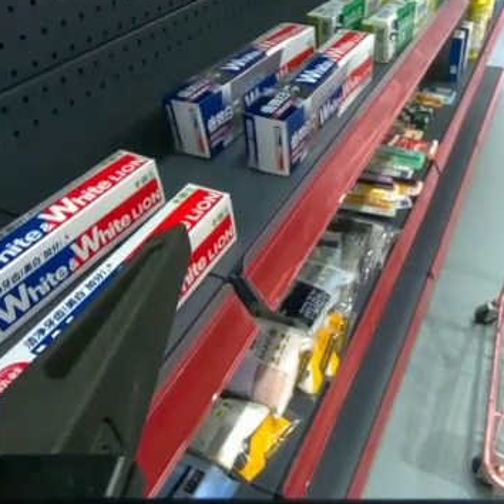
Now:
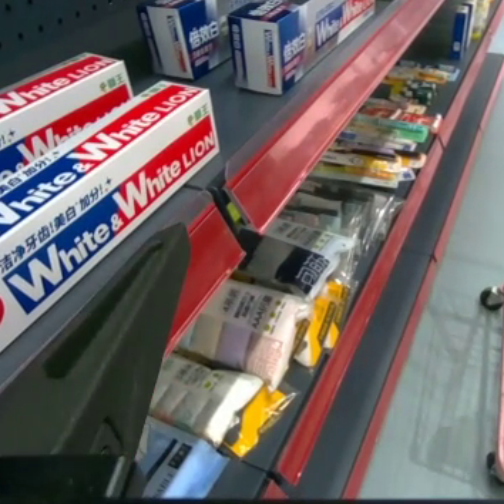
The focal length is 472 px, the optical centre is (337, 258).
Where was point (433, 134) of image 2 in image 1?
[429, 161]
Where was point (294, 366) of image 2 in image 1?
[297, 394]
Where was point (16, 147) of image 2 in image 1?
[70, 247]
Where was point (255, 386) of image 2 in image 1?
[262, 414]
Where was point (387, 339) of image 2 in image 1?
[386, 355]
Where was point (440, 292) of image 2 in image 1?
[437, 307]
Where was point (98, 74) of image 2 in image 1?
[134, 174]
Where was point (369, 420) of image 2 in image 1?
[368, 435]
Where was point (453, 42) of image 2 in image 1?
[450, 65]
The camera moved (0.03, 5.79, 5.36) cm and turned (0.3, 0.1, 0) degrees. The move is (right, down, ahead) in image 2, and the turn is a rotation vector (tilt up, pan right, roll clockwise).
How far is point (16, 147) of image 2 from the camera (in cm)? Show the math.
In image 1: (70, 247)
Lens distortion: small
With the camera's turn undone = (70, 247) rotated by (-0.3, -0.1, 0) degrees = (69, 249)
Shift in y = 249 - 147 = 102 px
Pixels from centre = 249 - 258 = -9 px
Depth = (focal length * move down - pixels from centre * move ahead) / shift = (472 * 5.79 - (-9) * 5.36) / 102 = (2732.88 - (-48.24)) / 102 = 2781.12 / 102 = 27.3 cm
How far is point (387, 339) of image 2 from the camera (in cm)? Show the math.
In image 1: (386, 355)
Lens distortion: small
With the camera's turn undone = (386, 355) rotated by (-0.3, -0.1, 0) degrees = (385, 358)
Shift in y = 358 - 339 = 19 px
Pixels from centre = 358 - 258 = 100 px
Depth = (focal length * move down - pixels from centre * move ahead) / shift = (472 * 5.79 - 100 * 5.36) / 19 = (2732.88 - 536) / 19 = 2196.88 / 19 = 115.6 cm
